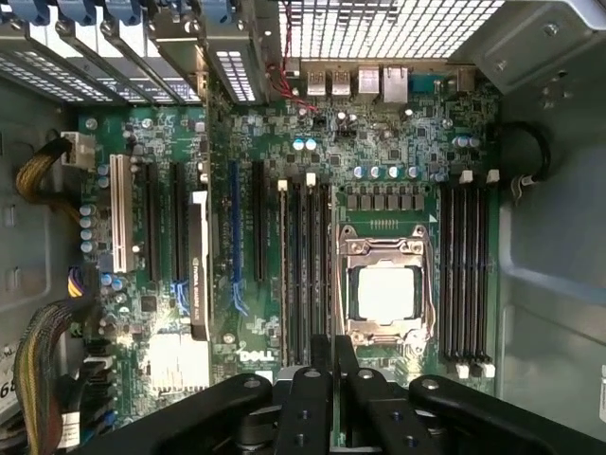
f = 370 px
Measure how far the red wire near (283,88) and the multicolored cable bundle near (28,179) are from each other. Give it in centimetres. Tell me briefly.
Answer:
Estimated: 17.1cm.
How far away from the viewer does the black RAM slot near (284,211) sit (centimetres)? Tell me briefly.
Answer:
I'd say 25.9cm.
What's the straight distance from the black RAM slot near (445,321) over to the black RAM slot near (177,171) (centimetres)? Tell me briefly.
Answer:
About 23.5cm apart.
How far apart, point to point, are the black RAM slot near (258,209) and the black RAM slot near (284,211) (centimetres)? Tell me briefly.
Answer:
Roughly 3.2cm.
